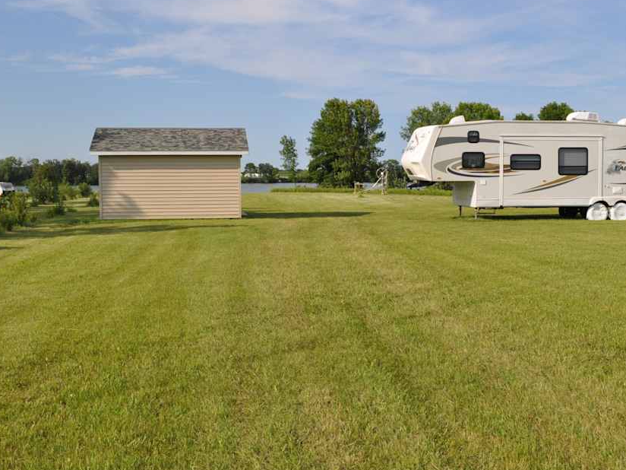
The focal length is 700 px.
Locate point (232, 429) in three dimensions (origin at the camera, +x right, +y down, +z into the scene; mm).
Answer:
(-450, 1092, 3954)

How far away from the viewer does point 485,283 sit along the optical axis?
864 cm

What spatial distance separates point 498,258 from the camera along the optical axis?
1106 cm

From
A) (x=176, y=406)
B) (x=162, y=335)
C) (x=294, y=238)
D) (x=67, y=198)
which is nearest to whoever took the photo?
(x=176, y=406)

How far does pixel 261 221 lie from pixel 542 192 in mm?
8446

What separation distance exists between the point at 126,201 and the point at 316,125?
51728 millimetres

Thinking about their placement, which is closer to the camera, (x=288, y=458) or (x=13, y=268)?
(x=288, y=458)

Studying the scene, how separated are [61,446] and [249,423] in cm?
102

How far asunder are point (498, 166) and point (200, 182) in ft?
32.3

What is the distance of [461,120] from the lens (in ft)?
66.7

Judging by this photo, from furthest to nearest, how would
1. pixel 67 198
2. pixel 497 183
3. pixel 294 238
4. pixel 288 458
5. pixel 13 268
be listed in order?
pixel 67 198 → pixel 497 183 → pixel 294 238 → pixel 13 268 → pixel 288 458

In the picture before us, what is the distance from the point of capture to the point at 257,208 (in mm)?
31811

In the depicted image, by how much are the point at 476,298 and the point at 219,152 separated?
1664 cm

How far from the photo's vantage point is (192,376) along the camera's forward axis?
4950mm

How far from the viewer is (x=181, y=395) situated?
14.9 ft

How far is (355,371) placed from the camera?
16.5 feet

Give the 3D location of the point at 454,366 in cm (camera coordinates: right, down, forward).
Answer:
(105, 97, 512)

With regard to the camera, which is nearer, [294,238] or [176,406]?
[176,406]

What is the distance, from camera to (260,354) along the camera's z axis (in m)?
5.53

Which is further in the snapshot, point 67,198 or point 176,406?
point 67,198

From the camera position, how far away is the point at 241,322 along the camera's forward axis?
667 centimetres

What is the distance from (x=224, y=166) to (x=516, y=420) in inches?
801

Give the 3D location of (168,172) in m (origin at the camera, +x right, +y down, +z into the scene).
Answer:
(-4.84, -2.10, 23.51)
